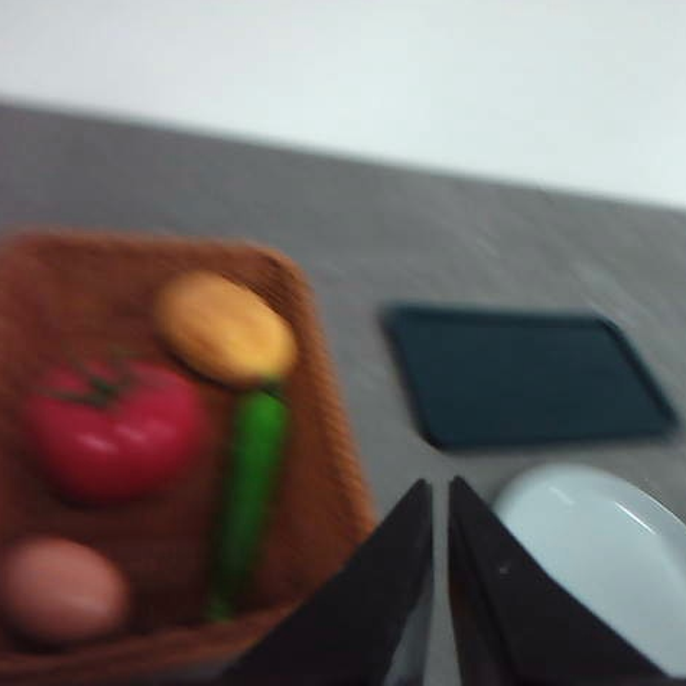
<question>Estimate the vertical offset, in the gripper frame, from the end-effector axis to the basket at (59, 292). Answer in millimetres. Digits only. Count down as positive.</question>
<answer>51</answer>
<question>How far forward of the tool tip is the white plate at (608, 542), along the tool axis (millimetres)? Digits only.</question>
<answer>297</answer>
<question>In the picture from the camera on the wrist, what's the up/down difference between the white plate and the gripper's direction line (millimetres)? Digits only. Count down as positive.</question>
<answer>238</answer>
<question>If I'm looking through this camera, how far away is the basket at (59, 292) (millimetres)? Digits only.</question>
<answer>433</answer>
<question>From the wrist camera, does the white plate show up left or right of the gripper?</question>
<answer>right</answer>
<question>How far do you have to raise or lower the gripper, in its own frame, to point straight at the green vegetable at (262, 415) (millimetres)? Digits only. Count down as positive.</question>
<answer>114</answer>
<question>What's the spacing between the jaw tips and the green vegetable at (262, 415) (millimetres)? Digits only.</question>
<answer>302</answer>
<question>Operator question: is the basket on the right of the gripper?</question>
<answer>No.</answer>
